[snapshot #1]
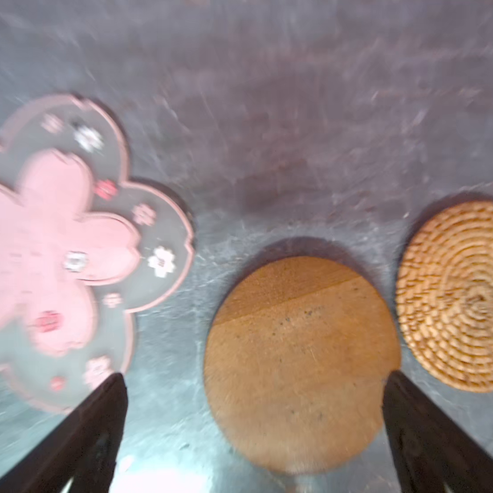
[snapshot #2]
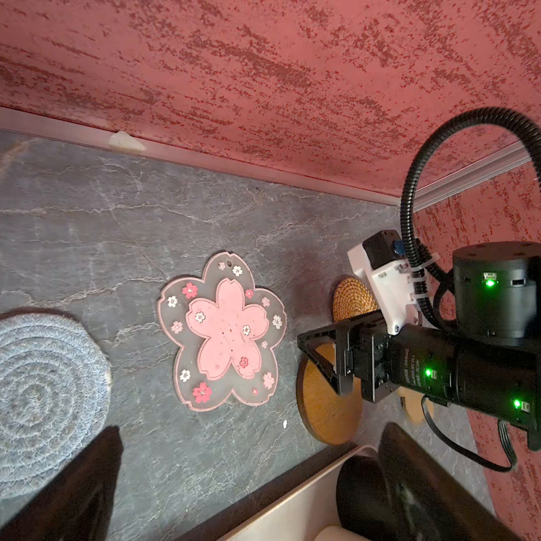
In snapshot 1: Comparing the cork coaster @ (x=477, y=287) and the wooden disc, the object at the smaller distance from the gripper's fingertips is the wooden disc.
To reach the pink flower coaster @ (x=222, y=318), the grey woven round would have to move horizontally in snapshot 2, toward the right.
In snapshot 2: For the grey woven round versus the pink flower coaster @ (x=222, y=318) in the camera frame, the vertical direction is down.
